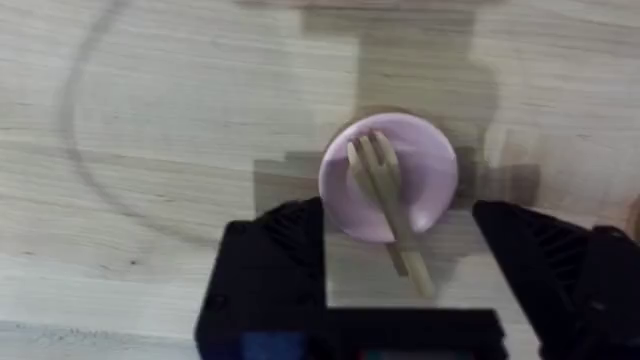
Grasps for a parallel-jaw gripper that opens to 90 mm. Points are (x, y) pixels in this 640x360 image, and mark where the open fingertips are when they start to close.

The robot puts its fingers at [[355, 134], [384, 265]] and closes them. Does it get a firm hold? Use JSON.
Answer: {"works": false, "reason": "finger_hits_object"}

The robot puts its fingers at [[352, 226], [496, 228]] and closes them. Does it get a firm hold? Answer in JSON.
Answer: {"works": false, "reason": "finger_hits_object"}

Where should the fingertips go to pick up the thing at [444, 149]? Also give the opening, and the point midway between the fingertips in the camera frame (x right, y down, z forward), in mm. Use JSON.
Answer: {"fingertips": [[311, 215], [458, 215]], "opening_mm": 90, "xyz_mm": [42, 19, 224]}

